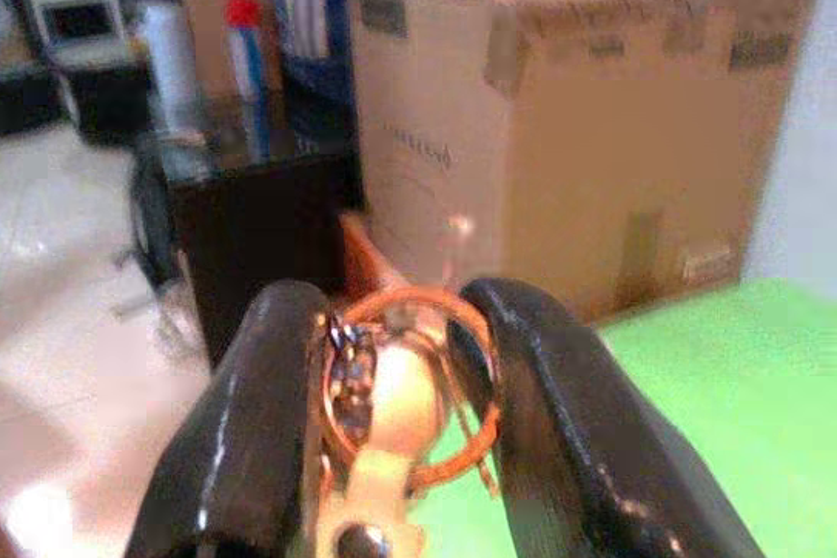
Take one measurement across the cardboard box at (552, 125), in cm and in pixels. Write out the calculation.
Physical span ≈ 45.4 cm
Edge pixels: (359, 106), (771, 147)
Apparent span = √((771 − 359)² + (147 − 106)²) = 414 px
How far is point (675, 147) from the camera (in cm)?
58.5
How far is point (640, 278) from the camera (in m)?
0.65
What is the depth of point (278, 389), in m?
0.07
